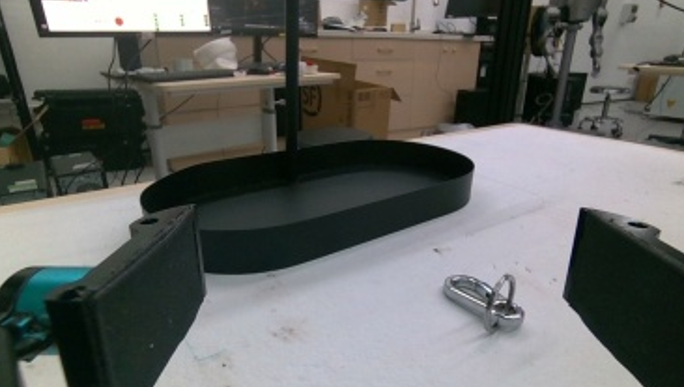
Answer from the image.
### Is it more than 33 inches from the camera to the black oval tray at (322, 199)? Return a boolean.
false

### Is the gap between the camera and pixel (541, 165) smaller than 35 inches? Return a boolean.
true

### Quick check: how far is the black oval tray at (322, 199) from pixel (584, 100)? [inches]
165.7

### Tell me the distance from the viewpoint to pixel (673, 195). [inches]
15.6

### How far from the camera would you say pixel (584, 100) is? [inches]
149.2

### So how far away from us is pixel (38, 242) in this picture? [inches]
11.3

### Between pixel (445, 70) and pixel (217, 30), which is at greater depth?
pixel (445, 70)

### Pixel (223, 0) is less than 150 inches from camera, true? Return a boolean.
true

